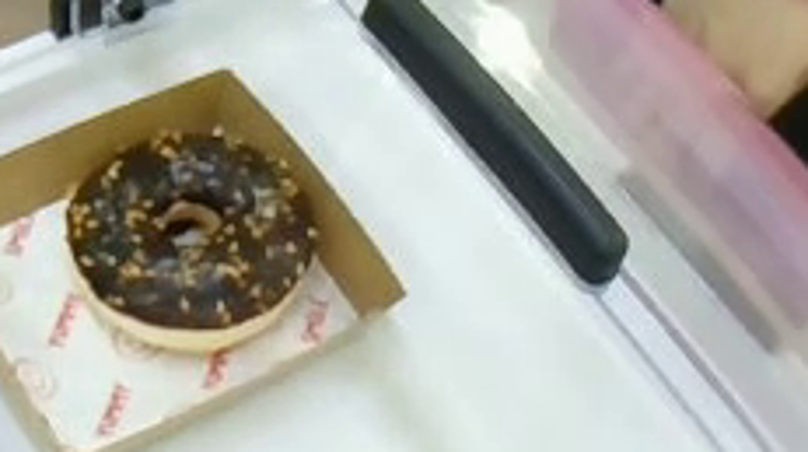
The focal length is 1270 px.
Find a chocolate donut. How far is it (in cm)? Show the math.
Pixel: (190, 233)
Opposite edges: (89, 287), (299, 193)
Size in pixels = sqrt((299 - 89)^2 + (287 - 193)^2) = 230 px
True size: about 8.9 cm
Distance from the camera = focal length * true size / size in pixels = 1270 * 8.9 / 230 = 49.1 cm
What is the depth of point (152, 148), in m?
0.49
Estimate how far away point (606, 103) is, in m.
0.32
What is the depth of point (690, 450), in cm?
47.1
